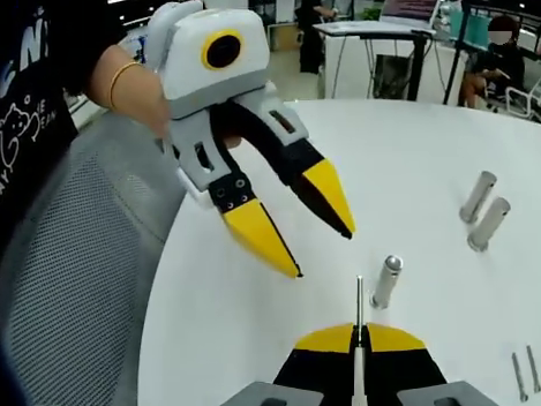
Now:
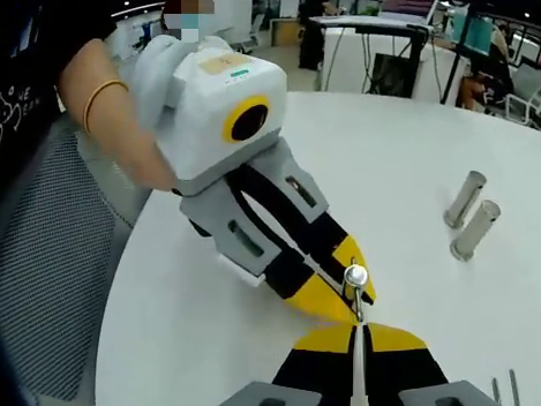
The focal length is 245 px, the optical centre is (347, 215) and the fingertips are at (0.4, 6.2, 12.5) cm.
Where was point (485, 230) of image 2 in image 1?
[497, 223]
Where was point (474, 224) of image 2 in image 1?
[488, 218]
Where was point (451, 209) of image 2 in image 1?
[466, 206]
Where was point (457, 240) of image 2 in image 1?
[473, 233]
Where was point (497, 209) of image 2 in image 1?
[508, 205]
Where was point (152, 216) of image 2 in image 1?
[183, 227]
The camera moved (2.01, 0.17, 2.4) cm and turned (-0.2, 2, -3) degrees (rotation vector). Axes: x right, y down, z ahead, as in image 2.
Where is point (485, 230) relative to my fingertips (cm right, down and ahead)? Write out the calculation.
Match in image 1: (497, 223)
Lens distortion: too large to triangulate
Estimated depth ≈ 18.6 cm
Right of the camera ≈ 11.8 cm
Down from the camera ≈ 1.3 cm
From the fingertips = (right, down, depth) - fingertips = (11.8, 1.3, 18.6) - (0.4, 6.2, 12.5) = (11.4, -4.9, 6.1) cm
Would the fingertips close on that exact spot? no
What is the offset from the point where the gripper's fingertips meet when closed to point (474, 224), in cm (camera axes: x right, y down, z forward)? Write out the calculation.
Match in image 1: (488, 218)
Lens distortion: too large to triangulate
Estimated depth ≈ 19.3 cm
Right of the camera ≈ 11.0 cm
Down from the camera ≈ 0.8 cm
From the fingertips = (right, down, depth) - fingertips = (11.0, 0.8, 19.3) - (0.4, 6.2, 12.5) = (10.6, -5.4, 6.8) cm
Would the fingertips close on that exact spot? no
